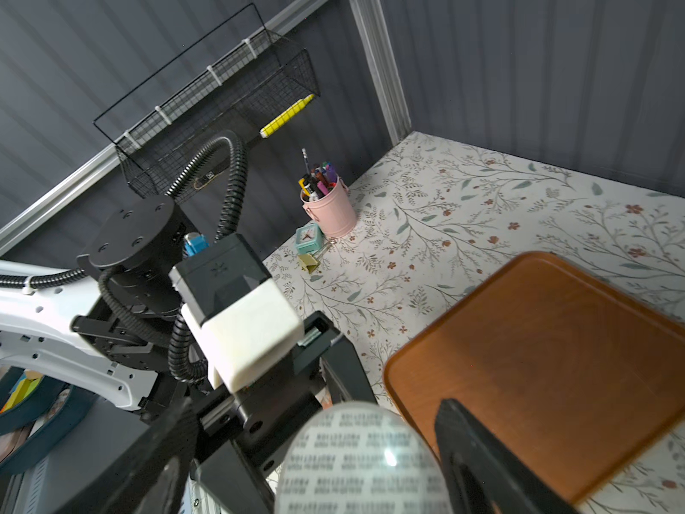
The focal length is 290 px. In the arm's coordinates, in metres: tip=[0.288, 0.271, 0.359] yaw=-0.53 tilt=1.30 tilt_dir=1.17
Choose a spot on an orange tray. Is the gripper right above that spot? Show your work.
Orange tray: at (579, 373)
Where the gripper would land: (329, 423)
Gap right in the picture ≈ 0.177 m
Gap up in the picture ≈ 0.118 m
Picture right, in the arm's axes = (cos(yaw), sin(yaw)) = (cos(-0.53), sin(-0.53)) = (0.863, -0.506)
Picture up, in the arm's axes = (-sin(yaw), cos(yaw)) = (0.506, 0.863)
Move = gap right × picture right + gap up × picture up = 0.177 × (0.863, -0.506) + 0.118 × (0.506, 0.863) = (0.212, 0.012) m
Goal = tip + move = (0.288, 0.271) + (0.212, 0.012) = (0.500, 0.283) m
Distance to move = √(0.212² + 0.012²) = 0.212 m
Lined up (within 0.02 m)? 0.212 ≥ 0.02, so no
